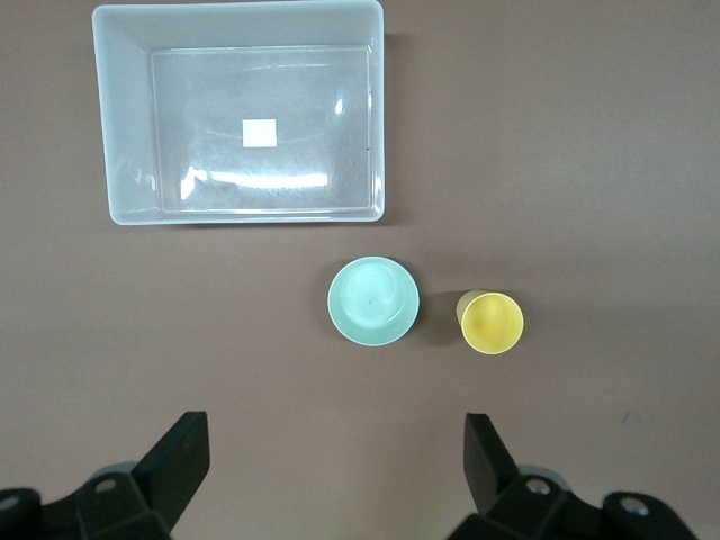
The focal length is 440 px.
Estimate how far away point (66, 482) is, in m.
0.65
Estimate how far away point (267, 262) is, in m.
0.61
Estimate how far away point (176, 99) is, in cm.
57.8
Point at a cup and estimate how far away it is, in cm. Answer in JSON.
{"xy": [492, 323], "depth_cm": 57.6}
